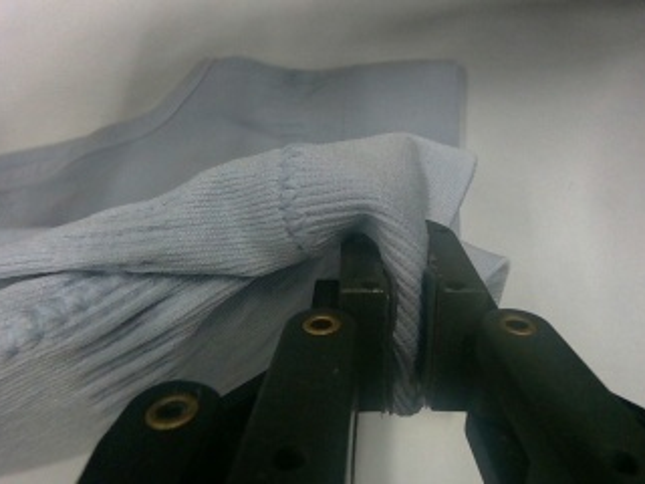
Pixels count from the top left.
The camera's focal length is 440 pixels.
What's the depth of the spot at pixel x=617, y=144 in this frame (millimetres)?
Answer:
~193mm
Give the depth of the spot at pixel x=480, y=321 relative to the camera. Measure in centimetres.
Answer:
~7.3cm
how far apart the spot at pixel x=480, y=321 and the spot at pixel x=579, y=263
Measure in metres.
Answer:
~0.137m
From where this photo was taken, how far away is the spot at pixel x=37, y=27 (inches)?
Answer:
~12.4in
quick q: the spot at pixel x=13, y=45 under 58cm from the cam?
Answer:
yep
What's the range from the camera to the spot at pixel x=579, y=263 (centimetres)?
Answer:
~18.0cm
